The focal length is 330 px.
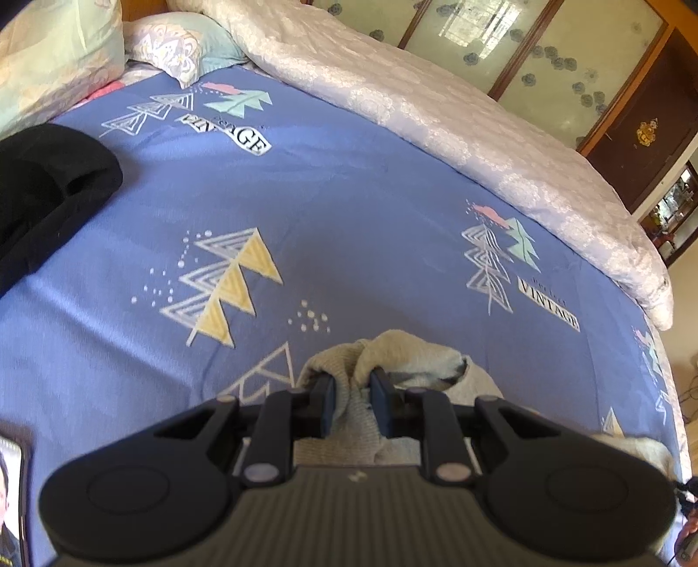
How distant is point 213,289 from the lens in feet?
0.85

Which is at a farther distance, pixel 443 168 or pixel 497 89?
pixel 497 89

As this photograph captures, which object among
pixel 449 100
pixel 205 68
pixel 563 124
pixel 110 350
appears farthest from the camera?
pixel 563 124

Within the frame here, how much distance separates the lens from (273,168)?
392 millimetres

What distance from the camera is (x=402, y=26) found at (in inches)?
55.11

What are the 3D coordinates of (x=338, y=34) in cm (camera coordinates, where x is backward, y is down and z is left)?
(-87.9, -95.2, 6.9)

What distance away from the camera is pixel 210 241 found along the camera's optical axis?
0.937 feet

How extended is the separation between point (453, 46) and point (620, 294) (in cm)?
165.8

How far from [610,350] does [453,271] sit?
1.386 feet

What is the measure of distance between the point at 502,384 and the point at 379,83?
0.67 meters

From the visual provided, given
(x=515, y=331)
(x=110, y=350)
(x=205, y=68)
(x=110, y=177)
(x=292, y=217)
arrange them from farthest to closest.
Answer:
(x=205, y=68), (x=515, y=331), (x=292, y=217), (x=110, y=177), (x=110, y=350)

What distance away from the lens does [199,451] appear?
6.2cm

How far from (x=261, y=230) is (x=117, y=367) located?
0.20 m

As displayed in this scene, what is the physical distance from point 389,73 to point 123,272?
2.935 ft

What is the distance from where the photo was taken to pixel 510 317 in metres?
0.41

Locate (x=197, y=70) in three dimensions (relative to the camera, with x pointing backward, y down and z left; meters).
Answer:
(-0.466, -0.454, 0.315)

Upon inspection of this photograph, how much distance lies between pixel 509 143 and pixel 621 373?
2.133 feet

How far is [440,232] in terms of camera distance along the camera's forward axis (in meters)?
0.46

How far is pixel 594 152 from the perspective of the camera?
5.670ft

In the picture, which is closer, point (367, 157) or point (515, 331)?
point (515, 331)

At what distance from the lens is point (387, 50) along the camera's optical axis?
955 millimetres

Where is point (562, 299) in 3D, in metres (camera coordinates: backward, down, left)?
(-0.525, -0.001, -0.382)

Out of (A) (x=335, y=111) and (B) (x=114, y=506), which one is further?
(A) (x=335, y=111)
